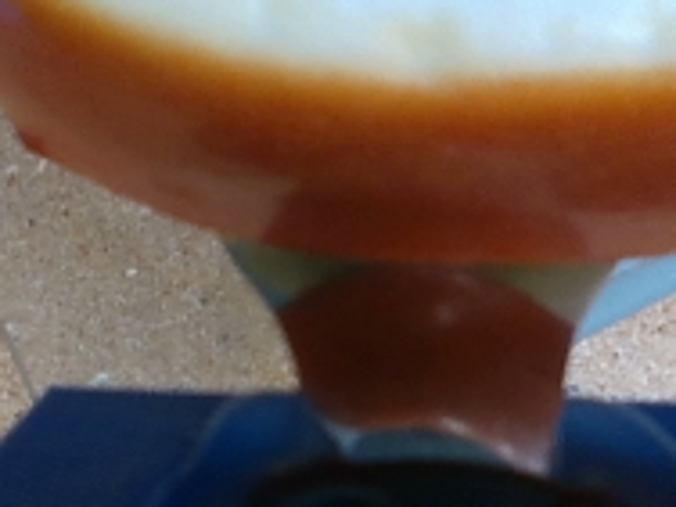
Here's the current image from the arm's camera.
<question>what's the real distance the spot at pixel (213, 350) to the spot at pixel (271, 372)</question>
<answer>~14 millimeters</answer>
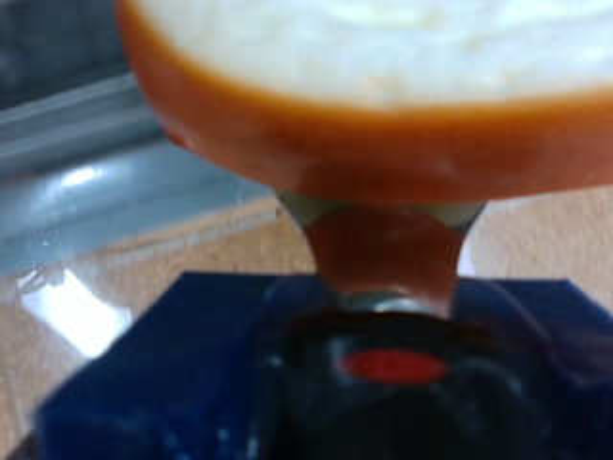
<question>what's the real distance the spot at pixel (596, 238) to the spot at pixel (20, 390)</question>
<answer>~226 millimeters</answer>
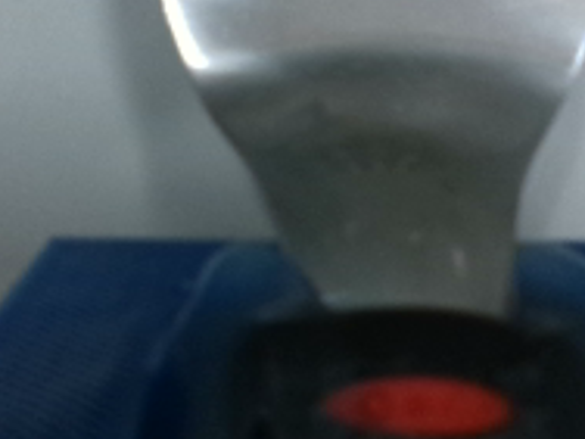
<question>what's the real distance the spot at pixel (63, 216) to the spot at pixel (107, 207)</question>
<answer>~4 millimeters</answer>
